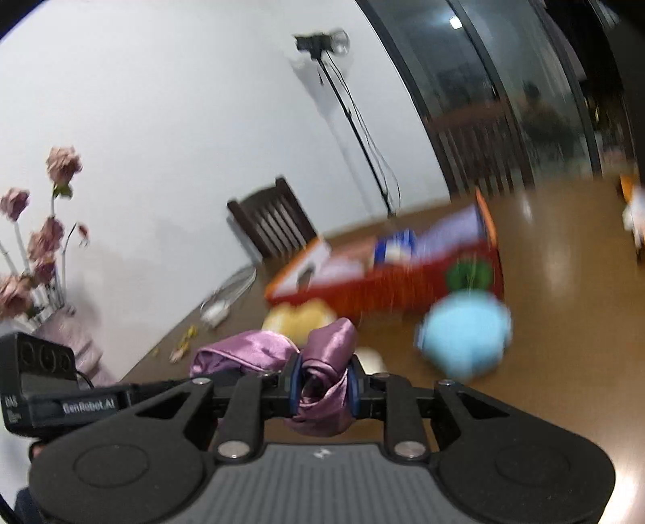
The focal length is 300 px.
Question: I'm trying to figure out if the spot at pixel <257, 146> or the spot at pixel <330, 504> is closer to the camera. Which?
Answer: spot at pixel <330, 504>

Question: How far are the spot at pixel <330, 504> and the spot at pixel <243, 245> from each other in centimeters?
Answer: 110.0

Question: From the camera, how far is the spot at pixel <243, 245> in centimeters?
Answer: 107.8

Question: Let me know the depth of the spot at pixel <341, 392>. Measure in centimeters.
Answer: 12.8

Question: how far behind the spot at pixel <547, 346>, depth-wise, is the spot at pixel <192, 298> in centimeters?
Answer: 65.5

